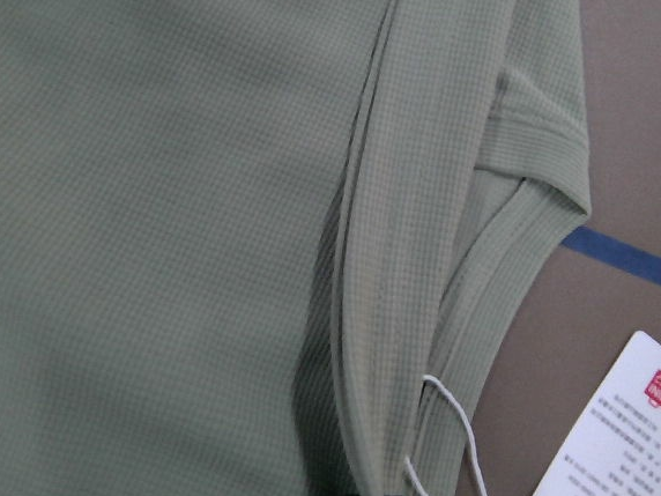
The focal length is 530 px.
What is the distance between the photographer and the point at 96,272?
167 millimetres

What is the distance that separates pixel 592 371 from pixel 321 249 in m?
0.103

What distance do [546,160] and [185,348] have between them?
140 mm

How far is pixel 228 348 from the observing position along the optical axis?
167mm

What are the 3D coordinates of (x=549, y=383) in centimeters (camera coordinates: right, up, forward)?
(7.5, -4.6, 18.4)

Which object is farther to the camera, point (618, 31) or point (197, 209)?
point (618, 31)

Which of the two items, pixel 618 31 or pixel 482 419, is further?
pixel 618 31

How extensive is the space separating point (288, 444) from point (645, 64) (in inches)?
7.59

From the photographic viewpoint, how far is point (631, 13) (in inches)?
8.21

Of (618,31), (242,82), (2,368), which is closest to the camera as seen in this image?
(2,368)

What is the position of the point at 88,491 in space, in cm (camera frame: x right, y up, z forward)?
(-7.1, -7.2, 15.8)

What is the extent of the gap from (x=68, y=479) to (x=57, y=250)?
0.224 ft

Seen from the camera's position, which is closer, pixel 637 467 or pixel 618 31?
pixel 637 467

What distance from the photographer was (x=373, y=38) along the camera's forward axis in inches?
7.56

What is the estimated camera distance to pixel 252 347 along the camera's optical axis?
0.169m

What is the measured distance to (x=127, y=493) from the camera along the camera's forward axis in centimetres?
15.9

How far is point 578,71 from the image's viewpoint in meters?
0.200

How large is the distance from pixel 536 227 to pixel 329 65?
0.093 metres

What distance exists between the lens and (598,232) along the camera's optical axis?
193 mm

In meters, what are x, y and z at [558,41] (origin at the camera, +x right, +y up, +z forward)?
(0.086, 0.078, 0.201)

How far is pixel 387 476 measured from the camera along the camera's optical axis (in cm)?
16.4

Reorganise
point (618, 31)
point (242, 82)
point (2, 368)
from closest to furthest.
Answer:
point (2, 368), point (242, 82), point (618, 31)

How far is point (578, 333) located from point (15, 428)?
0.184m
